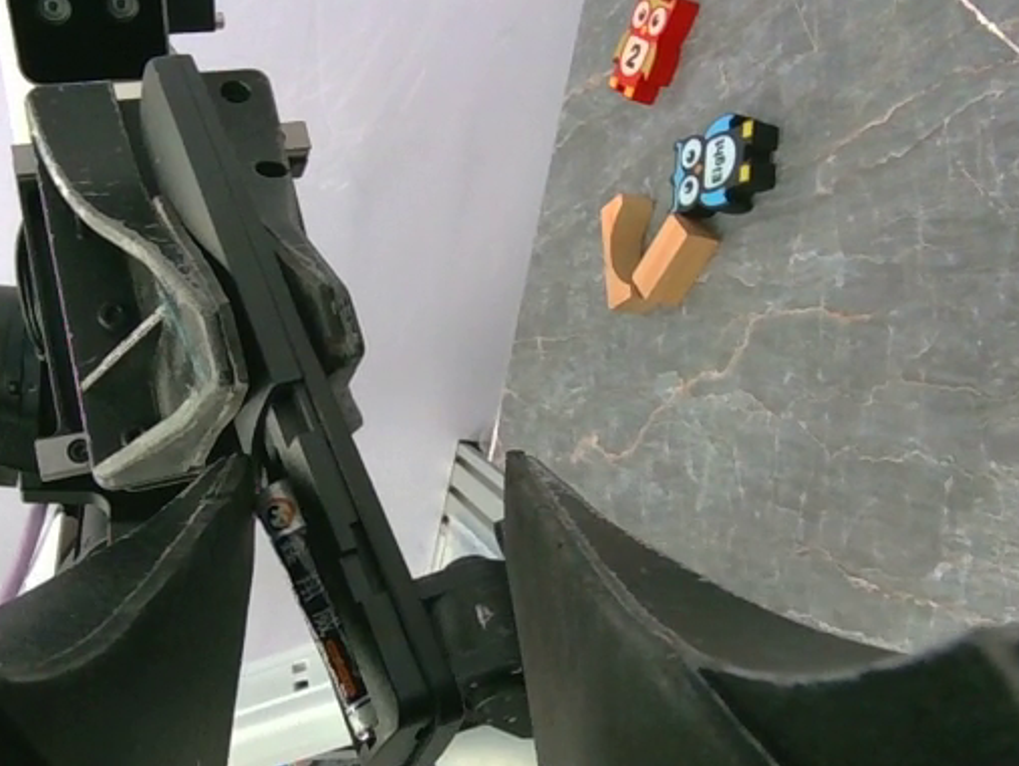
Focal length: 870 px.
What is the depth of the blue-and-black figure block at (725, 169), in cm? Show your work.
True size: about 5.7 cm
Opposite edges: (725, 115), (725, 212)
Size in pixels = 212 - 115 = 97 px
Depth = focal length * true size / size in pixels = 870 * 5.7 / 97 = 51.1 cm
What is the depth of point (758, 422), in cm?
46.6
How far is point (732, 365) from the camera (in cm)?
49.1
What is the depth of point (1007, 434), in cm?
34.1
